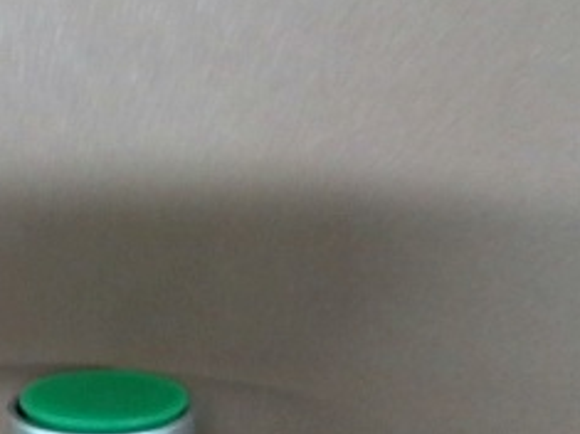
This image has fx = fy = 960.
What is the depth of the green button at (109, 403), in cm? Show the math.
True size ≈ 2.4 cm
Endpoints: (18, 403), (188, 403)
Size in the image = 188 − 18 = 170 px
Distance from the camera = focal length × true size ÷ size in the image = 960 × 2.4 ÷ 170 = 13.6 cm
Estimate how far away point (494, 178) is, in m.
0.150
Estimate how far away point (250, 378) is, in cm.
15.3
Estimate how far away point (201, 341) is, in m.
0.151
